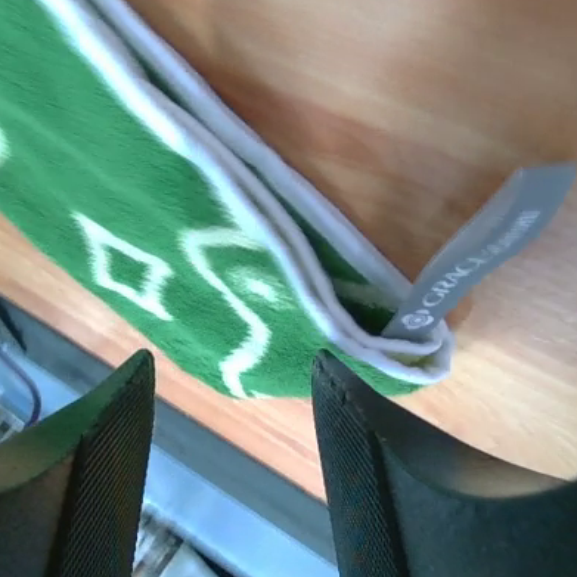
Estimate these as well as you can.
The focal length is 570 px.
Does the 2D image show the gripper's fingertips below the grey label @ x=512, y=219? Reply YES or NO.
YES.
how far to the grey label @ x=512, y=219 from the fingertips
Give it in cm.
7.5
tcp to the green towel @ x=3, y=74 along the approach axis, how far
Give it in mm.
55
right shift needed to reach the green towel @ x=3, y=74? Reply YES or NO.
NO.
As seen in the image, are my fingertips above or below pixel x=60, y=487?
Above.
